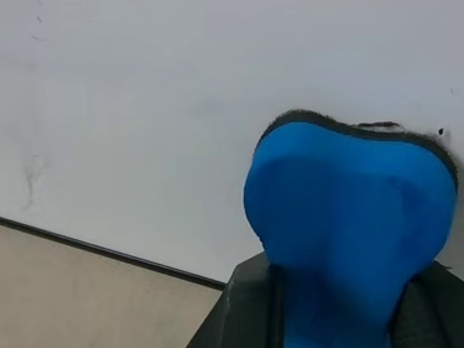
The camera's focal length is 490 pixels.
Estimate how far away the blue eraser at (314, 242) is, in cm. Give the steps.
Real size ≈ 2.9 cm
Endpoints: (249, 222), (417, 274)
Size in the image = √((417 - 249)² + (274 - 222)²) = 176 px
Depth = focal length · real size / size in the image = 490 · 2.9 / 176 = 8.1 cm
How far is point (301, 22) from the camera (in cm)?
7.5
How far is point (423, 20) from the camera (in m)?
0.068
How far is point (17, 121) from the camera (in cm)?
11.4
